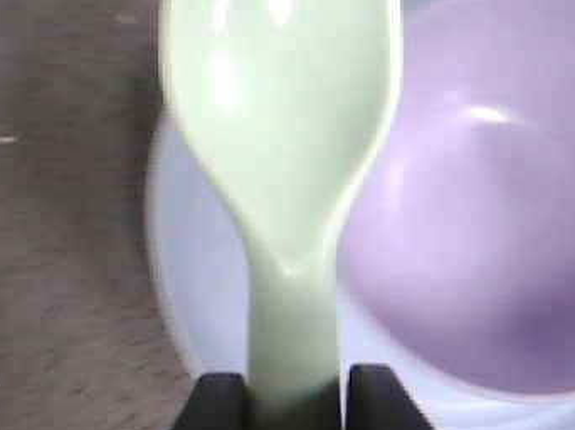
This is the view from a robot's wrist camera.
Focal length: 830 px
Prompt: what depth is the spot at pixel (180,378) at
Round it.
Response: 30 centimeters

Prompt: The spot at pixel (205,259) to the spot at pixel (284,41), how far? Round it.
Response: 17 centimeters

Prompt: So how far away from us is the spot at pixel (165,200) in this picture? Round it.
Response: 29 centimeters

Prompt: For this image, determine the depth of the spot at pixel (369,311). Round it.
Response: 26 centimeters

